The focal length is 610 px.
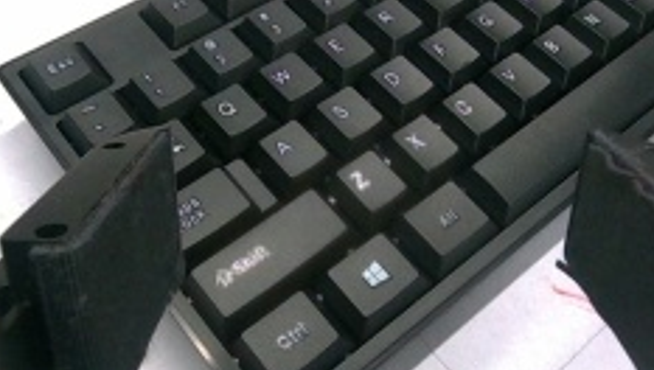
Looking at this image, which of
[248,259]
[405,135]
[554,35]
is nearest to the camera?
[248,259]

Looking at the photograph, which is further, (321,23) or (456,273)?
(321,23)

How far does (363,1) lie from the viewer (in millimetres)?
191

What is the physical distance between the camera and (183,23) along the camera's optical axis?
0.577ft

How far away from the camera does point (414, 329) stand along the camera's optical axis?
13.7cm

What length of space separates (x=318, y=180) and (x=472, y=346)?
57mm

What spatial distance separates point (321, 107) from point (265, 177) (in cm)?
2.4

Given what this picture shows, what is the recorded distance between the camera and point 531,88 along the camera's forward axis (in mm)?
170

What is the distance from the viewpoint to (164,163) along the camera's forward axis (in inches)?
4.16

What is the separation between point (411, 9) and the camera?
191 mm

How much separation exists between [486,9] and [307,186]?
81 millimetres

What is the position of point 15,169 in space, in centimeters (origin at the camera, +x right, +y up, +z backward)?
(-8.8, 0.4, -17.2)

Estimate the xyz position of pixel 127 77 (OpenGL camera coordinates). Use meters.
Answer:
(-0.054, 0.029, -0.169)

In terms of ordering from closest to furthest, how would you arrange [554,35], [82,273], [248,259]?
1. [82,273]
2. [248,259]
3. [554,35]

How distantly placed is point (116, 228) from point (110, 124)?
0.257ft

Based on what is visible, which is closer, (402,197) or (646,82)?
(402,197)

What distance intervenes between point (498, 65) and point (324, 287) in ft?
0.27

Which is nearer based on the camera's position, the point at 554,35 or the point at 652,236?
the point at 652,236

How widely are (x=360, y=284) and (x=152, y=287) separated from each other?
0.05 m

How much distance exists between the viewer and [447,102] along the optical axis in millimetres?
166

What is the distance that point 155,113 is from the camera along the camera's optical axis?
0.16 m

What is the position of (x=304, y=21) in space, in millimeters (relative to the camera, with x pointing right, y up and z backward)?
(-7, 49, -187)

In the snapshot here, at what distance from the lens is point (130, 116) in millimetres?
163
